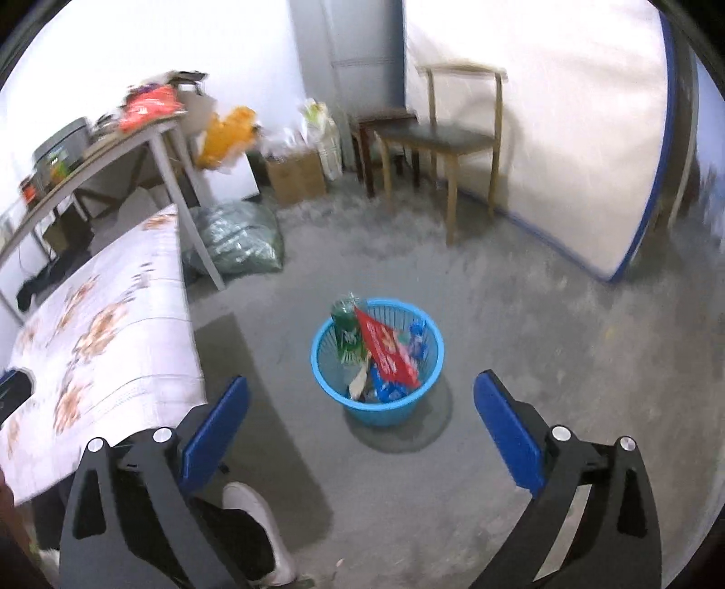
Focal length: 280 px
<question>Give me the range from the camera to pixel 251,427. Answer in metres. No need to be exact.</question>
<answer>Somewhere near 0.63 meters.</answer>
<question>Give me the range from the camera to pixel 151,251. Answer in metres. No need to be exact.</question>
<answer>Somewhere near 0.40 meters.</answer>
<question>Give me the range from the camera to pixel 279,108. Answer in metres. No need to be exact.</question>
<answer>Somewhere near 1.69 meters.</answer>
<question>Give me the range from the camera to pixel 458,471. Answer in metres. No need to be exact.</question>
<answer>Somewhere near 0.50 meters.</answer>
